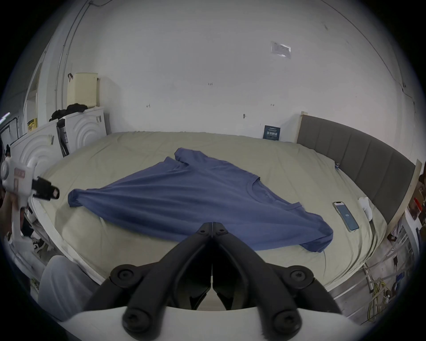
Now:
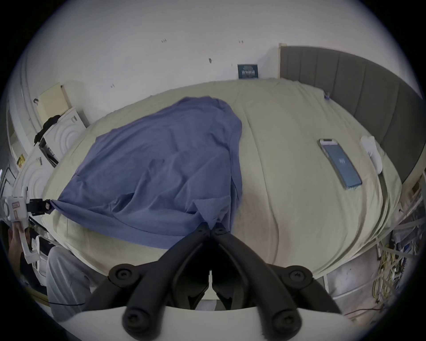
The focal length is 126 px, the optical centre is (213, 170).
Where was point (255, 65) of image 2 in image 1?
[279, 128]
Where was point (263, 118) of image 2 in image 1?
[300, 185]
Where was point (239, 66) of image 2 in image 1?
[266, 127]
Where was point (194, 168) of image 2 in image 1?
[276, 217]
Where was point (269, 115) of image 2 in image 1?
[303, 183]
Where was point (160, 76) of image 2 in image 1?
[197, 117]
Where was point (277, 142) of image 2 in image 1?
[312, 203]
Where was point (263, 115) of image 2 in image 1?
[300, 183]
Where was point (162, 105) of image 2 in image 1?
[209, 149]
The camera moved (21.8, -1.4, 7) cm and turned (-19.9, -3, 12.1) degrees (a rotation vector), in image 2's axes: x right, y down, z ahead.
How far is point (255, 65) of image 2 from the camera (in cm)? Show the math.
In image 1: (279, 128)
Lens distortion: too large to triangulate
Depth ≈ 79.7 cm
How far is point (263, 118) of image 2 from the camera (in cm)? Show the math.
In image 1: (300, 185)
Lens distortion: too large to triangulate
Depth ≈ 31.6 cm
